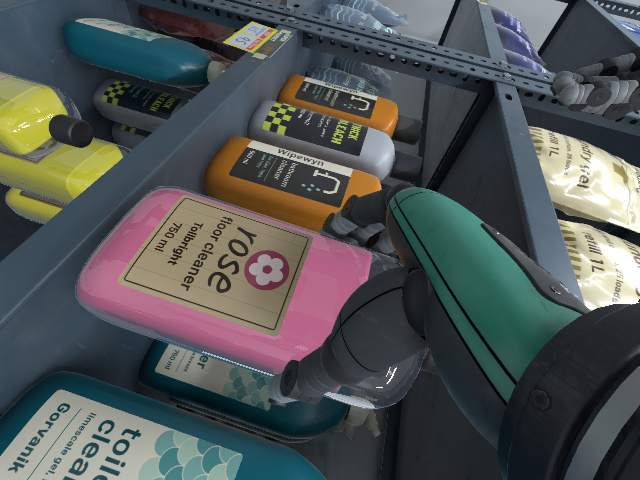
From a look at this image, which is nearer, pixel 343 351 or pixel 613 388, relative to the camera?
pixel 613 388

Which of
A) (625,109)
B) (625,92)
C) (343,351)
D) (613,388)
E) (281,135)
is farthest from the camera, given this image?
(281,135)

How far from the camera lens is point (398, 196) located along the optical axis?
0.130 m

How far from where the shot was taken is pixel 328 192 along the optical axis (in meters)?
0.303

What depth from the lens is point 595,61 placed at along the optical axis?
2.725ft

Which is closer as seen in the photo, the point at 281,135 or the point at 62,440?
the point at 62,440

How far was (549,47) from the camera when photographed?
43.58 inches

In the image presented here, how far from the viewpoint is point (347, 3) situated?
73.4 centimetres

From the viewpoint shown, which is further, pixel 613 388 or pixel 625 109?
pixel 625 109

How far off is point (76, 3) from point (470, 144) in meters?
0.657

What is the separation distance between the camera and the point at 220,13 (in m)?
0.498

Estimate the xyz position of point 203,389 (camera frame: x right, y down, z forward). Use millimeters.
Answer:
(-112, 144, 288)

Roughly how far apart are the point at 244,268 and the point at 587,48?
4.072ft

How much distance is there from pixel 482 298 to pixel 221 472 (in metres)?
0.172

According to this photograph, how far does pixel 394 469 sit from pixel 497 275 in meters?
0.463

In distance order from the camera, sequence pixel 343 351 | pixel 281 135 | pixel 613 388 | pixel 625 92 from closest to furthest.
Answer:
1. pixel 613 388
2. pixel 343 351
3. pixel 625 92
4. pixel 281 135

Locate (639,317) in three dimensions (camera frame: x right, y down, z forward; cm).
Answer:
(5.9, 1.4, 5.5)

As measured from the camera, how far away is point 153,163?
240 mm

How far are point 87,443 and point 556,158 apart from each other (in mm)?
523

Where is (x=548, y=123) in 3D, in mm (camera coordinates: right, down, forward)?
(736, -375, 965)

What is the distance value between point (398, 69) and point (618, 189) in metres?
0.348

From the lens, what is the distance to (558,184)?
37.9 cm

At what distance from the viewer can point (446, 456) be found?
0.305 meters
